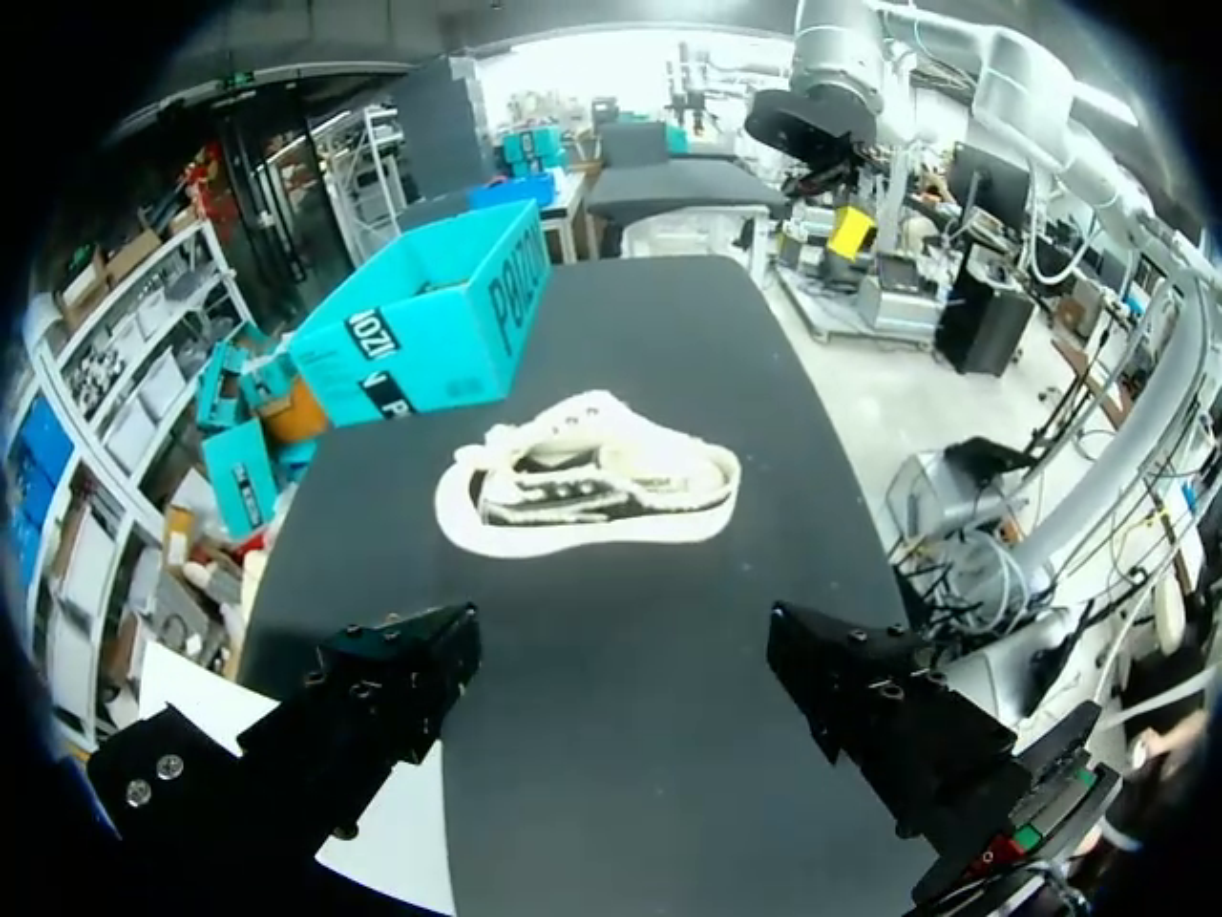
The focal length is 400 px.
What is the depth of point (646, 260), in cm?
71.4
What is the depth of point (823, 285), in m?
1.927
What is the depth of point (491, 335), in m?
0.421
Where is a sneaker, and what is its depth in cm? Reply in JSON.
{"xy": [592, 472], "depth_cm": 32.9}
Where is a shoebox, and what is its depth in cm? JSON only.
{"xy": [426, 329], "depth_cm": 38.1}
